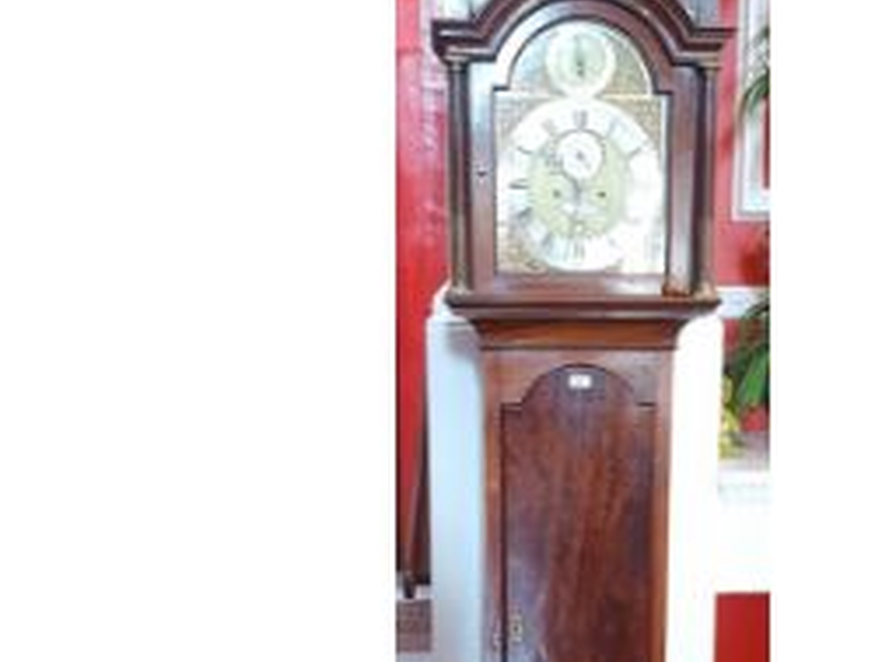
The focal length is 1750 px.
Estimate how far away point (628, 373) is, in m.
3.15
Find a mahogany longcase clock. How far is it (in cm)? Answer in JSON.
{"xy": [582, 474], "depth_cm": 317.8}
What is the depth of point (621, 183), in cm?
309.3
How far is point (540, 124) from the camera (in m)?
3.07
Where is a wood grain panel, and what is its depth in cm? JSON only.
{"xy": [579, 607], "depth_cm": 321.9}
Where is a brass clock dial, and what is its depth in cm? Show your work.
Position in the image: (582, 159)
Edge pixels: (579, 22), (582, 271)
Apparent size = √((582 − 579)² + (271 − 22)²) = 249 px
Real size ≈ 43.9 cm
Distance from the camera = focal length × real size ÷ apparent size = 1750 × 43.9 ÷ 249 = 308.5 cm
